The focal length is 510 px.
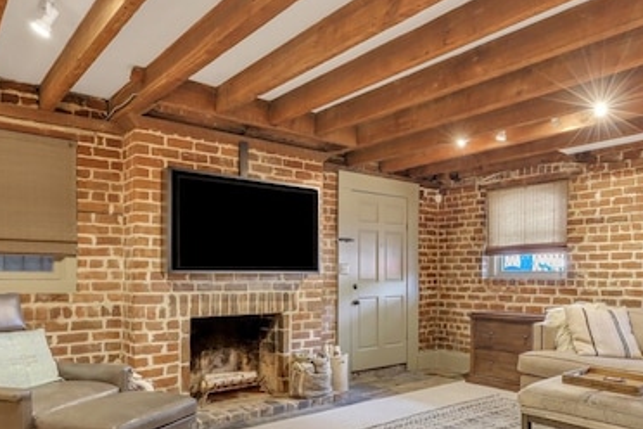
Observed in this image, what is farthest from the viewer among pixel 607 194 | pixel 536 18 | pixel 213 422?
pixel 607 194

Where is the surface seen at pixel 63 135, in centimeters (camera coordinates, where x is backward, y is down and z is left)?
(-418, -54, 186)

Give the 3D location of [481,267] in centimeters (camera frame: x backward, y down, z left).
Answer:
(-582, 62, -189)

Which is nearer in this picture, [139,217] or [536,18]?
[536,18]

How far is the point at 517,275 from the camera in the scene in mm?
5418

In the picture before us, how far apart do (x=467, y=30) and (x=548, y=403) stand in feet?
6.68

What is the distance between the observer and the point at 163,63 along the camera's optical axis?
339cm

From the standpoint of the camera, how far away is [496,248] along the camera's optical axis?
5.60 metres

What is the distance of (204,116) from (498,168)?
10.3ft

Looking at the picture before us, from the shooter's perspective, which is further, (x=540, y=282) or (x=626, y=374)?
(x=540, y=282)

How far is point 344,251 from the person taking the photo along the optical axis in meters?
5.53

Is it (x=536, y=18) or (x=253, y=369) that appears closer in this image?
(x=536, y=18)

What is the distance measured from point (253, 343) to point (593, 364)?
3.08 m

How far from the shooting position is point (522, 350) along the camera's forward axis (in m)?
4.61

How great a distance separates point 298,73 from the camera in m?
3.12

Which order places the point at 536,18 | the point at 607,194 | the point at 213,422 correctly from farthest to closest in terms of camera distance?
1. the point at 607,194
2. the point at 213,422
3. the point at 536,18

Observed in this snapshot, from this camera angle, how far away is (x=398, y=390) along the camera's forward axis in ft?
16.0

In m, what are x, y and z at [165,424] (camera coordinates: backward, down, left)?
(-2.83, 1.15, 0.84)

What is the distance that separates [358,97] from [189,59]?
4.65 feet

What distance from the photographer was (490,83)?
11.4 ft

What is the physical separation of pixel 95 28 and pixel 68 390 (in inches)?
78.4

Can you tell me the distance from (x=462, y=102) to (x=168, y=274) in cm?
258

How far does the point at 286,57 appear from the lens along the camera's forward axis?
3.16 meters
